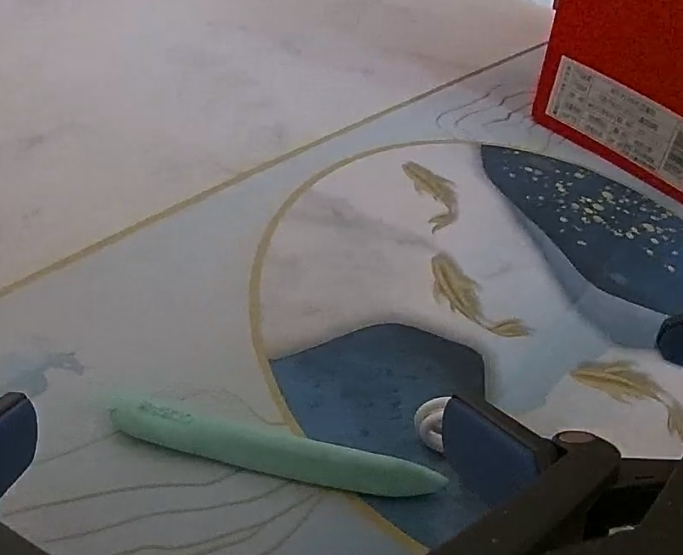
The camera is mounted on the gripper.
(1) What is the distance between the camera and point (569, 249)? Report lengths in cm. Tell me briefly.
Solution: Looks like 27.2 cm.
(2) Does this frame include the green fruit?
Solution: No
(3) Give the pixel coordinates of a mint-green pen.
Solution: (271, 449)
